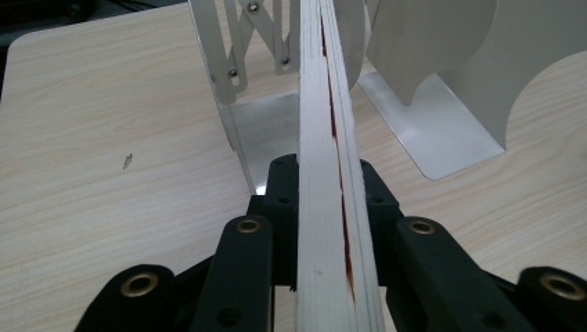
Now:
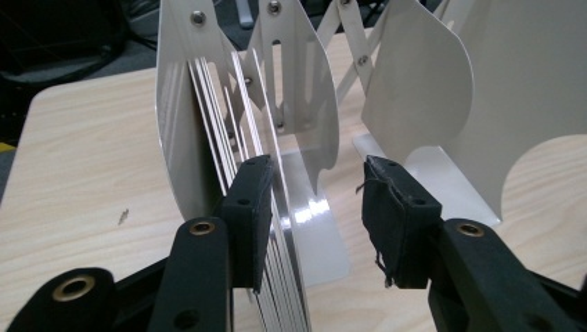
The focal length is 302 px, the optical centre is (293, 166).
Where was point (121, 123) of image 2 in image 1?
[112, 69]
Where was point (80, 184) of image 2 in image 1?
[77, 131]
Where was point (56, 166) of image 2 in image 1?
[47, 114]
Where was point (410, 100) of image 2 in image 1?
[422, 23]
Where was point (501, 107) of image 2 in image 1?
[512, 30]
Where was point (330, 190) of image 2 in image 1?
hidden
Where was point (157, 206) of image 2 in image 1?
[161, 150]
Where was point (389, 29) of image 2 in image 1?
out of view
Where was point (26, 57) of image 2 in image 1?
out of view
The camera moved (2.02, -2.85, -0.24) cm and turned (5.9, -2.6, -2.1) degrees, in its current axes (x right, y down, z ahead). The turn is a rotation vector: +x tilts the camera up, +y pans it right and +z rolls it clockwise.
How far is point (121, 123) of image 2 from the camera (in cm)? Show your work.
In image 1: (112, 69)
Lens distortion: small
With the camera's turn undone = (112, 69) rotated by (-5.9, 2.6, 2.1) degrees = (138, 98)
Parallax in y = 98 − 123 = -25 px
Pixels from centre = 98 − 166 = -68 px
Depth = (focal length × move down − pixels from centre × move ahead) ÷ parallax = (302 × (-2.85) − (-68) × (-0.24)) ÷ (-25) = (-860.7 − 16.32) ÷ (-25) = -877.02 ÷ (-25) = 35.1 cm
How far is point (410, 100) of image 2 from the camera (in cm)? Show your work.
In image 1: (422, 23)
Lens distortion: small
With the camera's turn undone = (422, 23) rotated by (-5.9, 2.6, 2.1) degrees = (437, 62)
Parallax in y = 62 − 100 = -38 px
Pixels from centre = 62 − 166 = -104 px
Depth = (focal length × move down − pixels from centre × move ahead) ÷ parallax = (302 × (-2.85) − (-104) × (-0.24)) ÷ (-38) = (-860.7 − 24.96) ÷ (-38) = -885.66 ÷ (-38) = 23.3 cm
